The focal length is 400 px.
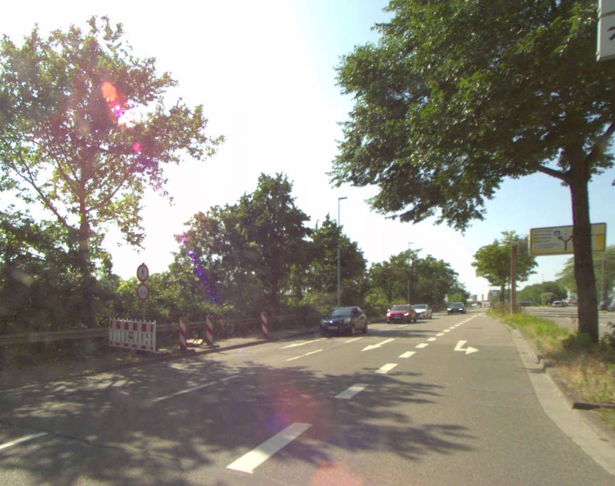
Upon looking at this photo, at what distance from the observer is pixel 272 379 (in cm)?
909

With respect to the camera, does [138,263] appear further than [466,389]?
Yes

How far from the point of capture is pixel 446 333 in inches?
906

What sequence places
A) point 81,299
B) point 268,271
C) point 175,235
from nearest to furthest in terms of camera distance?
1. point 81,299
2. point 175,235
3. point 268,271

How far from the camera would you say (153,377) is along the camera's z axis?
9267 mm

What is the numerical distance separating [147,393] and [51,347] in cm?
545

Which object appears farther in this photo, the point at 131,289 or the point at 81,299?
the point at 131,289

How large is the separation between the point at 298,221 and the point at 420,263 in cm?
4697

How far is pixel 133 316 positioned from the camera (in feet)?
48.1

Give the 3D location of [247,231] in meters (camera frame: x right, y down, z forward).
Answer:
(-3.97, -0.75, 25.91)

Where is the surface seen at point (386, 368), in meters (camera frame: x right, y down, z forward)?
(2.04, 3.34, 10.90)

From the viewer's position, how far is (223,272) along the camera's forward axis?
78.6 ft

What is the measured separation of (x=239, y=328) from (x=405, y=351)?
345 inches

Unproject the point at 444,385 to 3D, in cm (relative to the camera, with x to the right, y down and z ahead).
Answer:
(274, 294, 859)

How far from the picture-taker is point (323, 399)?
23.2 ft

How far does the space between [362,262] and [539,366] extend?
2915cm

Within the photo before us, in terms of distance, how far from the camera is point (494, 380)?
922cm

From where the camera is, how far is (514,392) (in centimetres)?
806

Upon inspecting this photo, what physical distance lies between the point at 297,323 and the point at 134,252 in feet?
40.9

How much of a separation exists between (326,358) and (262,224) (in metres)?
14.8

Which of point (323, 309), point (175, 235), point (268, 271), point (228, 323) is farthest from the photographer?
point (323, 309)

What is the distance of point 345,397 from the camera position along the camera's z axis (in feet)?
24.1

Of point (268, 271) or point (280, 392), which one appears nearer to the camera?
point (280, 392)
